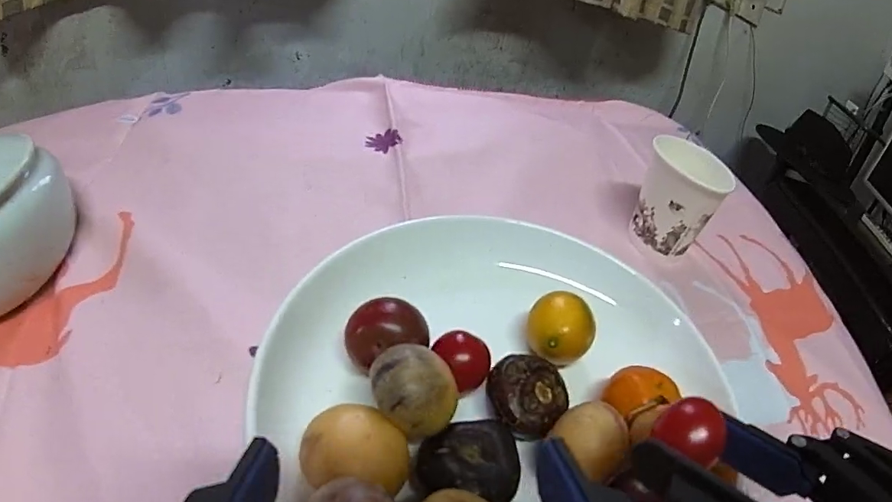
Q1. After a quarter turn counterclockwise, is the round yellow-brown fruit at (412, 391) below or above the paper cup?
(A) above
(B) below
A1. B

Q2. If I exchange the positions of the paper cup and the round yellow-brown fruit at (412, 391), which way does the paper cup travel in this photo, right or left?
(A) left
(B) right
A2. A

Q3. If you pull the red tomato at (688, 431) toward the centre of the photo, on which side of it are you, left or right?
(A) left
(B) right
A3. A

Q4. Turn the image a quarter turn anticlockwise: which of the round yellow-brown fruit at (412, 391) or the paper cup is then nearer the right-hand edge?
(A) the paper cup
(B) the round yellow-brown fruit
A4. B

